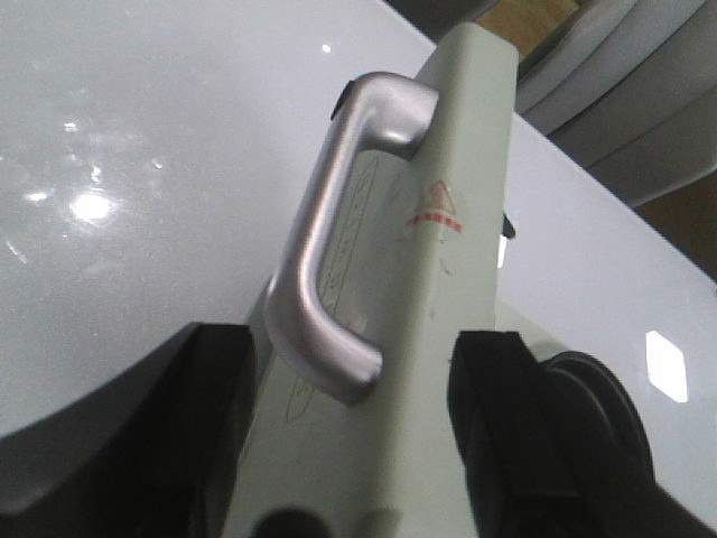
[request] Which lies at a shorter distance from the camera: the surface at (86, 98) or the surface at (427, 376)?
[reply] surface at (427, 376)
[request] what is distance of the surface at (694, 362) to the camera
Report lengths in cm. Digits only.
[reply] 79
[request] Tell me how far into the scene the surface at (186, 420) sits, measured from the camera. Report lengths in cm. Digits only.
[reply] 9
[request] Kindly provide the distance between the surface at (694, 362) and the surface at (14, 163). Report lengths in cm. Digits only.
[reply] 86
